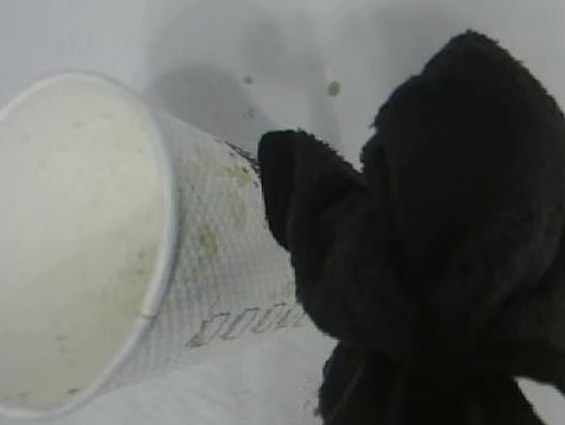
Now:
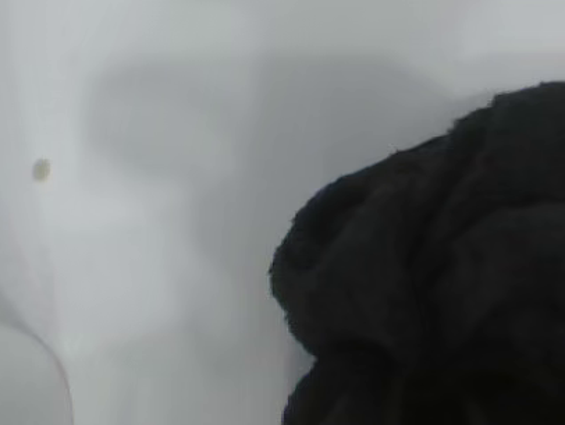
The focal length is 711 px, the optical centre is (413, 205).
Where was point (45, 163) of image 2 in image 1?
[337, 85]
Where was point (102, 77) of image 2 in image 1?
[372, 26]
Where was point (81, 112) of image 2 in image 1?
[358, 50]
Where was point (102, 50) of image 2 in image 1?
[371, 7]
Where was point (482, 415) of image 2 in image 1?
on the gripper
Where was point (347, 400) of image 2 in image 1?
on the gripper
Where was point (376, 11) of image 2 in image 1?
out of view
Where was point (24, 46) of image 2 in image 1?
[315, 4]
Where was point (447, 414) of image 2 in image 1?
on the gripper
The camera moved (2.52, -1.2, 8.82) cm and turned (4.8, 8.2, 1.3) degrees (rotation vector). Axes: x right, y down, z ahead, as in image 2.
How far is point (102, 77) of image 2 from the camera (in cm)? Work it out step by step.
Same point in image 1: (372, 26)
Lens distortion: small
With the camera's turn undone = (372, 26) rotated by (-4.8, -8.2, -1.3) degrees = (267, 88)
Parallax in x = 267 - 102 = 165 px
Pixels from centre = 267 - 413 = -146 px
Depth = (focal length * move right - pixels from centre * move ahead) / parallax = (711 * 2.52 - (-146) * 8.82) / 165 = (1791.72 - (-1287.72)) / 165 = 3079.44 / 165 = 18.7 cm
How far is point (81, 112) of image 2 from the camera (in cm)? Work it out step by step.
Same point in image 1: (358, 50)
Lens distortion: small
With the camera's turn undone = (358, 50) rotated by (-4.8, -8.2, -1.3) degrees = (252, 111)
Parallax in x = 252 - 81 = 171 px
Pixels from centre = 252 - 413 = -161 px
Depth = (focal length * move right - pixels from centre * move ahead) / parallax = (711 * 2.52 - (-161) * 8.82) / 171 = (1791.72 - (-1420.02)) / 171 = 3211.74 / 171 = 18.8 cm
